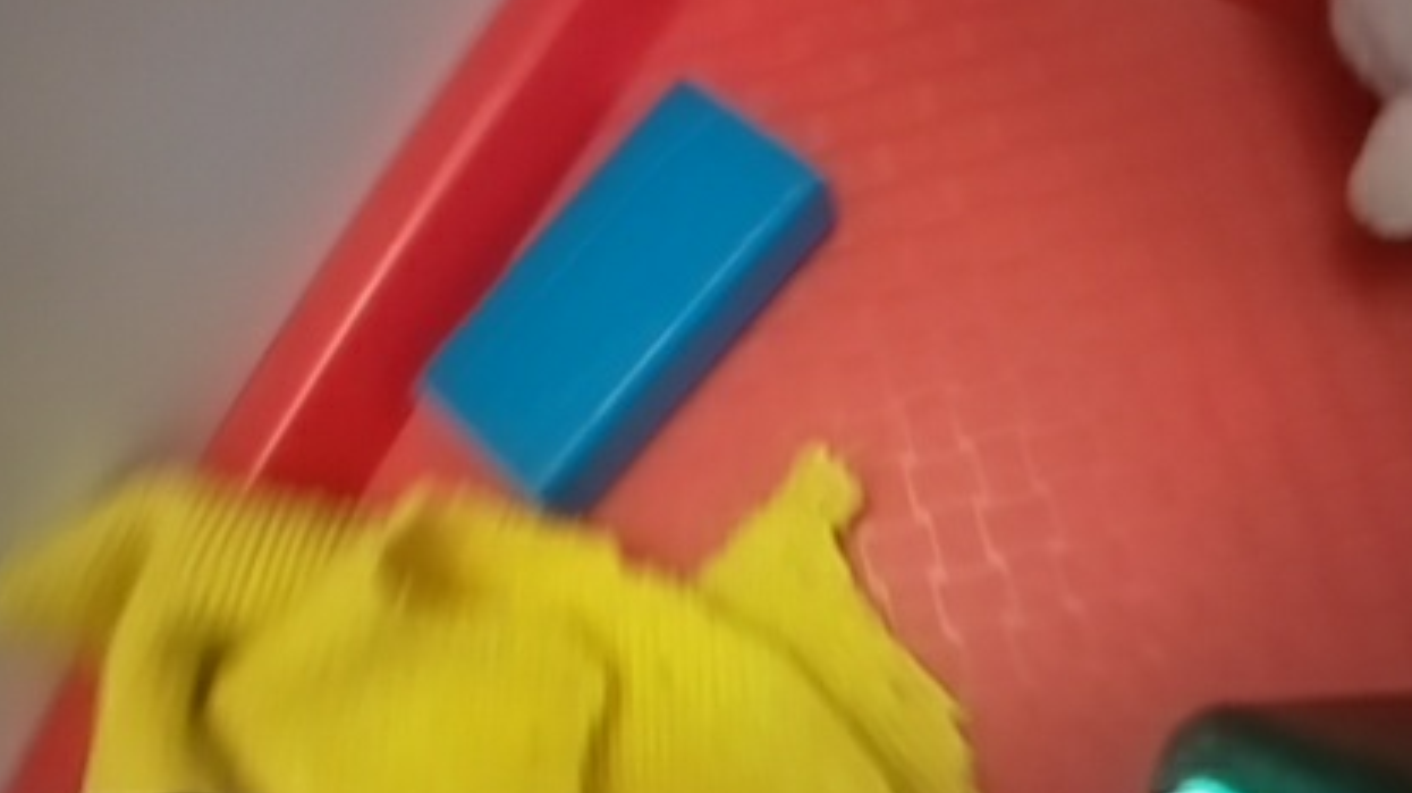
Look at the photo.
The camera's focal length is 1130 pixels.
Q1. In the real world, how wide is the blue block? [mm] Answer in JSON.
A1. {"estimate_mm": 34}

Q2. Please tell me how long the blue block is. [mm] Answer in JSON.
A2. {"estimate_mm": 63}

